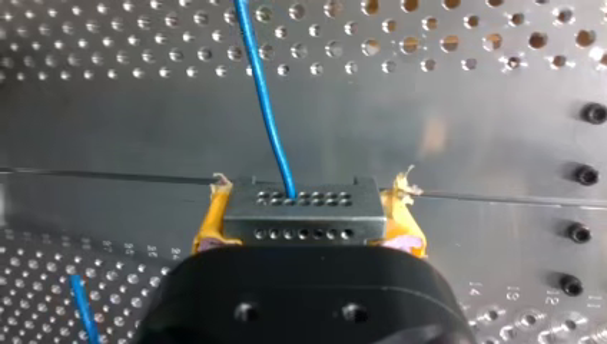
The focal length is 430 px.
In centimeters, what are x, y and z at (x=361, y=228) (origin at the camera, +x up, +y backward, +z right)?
(-1.3, -11.1, 1.5)

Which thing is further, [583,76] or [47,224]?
[47,224]

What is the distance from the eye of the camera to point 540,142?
0.218 m

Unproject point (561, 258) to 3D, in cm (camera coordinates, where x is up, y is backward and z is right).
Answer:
(-4.3, -22.9, 13.8)

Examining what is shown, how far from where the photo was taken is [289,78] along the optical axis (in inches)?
9.78

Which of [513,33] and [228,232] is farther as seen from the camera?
[513,33]

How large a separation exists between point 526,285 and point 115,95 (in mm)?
279

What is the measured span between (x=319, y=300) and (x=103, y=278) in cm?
31.2

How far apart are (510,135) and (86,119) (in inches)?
10.65

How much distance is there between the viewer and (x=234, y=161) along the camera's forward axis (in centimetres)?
27.4

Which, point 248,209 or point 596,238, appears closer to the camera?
point 248,209

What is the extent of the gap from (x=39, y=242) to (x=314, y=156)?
0.813ft

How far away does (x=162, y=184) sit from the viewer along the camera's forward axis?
29.6 centimetres

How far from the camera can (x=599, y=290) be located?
0.745 ft

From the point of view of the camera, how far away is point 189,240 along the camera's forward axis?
0.990ft

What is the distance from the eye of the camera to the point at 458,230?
242mm

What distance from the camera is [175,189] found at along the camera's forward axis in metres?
0.294

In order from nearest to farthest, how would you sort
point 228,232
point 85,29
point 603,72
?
point 228,232
point 603,72
point 85,29

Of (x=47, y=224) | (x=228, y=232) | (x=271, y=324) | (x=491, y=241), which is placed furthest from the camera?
(x=47, y=224)

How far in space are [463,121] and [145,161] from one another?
0.205 metres

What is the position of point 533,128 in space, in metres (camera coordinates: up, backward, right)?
(0.025, -0.217, 0.116)

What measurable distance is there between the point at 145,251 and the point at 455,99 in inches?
9.32

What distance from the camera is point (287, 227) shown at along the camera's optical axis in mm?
112
